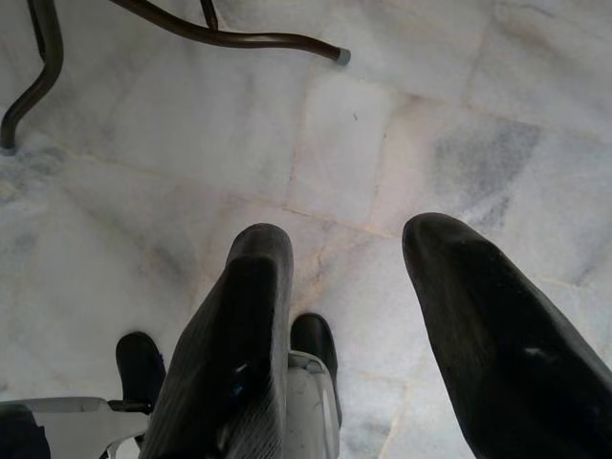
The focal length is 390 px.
In this picture, how far from the camera is pixel x=137, y=191, in cm? A rough figure will do.
69

What is the depth value of pixel x=3, y=212, in cm? A rough figure will do.
70

Estimate how far from the lens pixel x=537, y=16 is. I need it in cm. A rough figure will do.
68

What depth does the camera see pixel x=326, y=92 at, in cm? A rough figure will do.
69

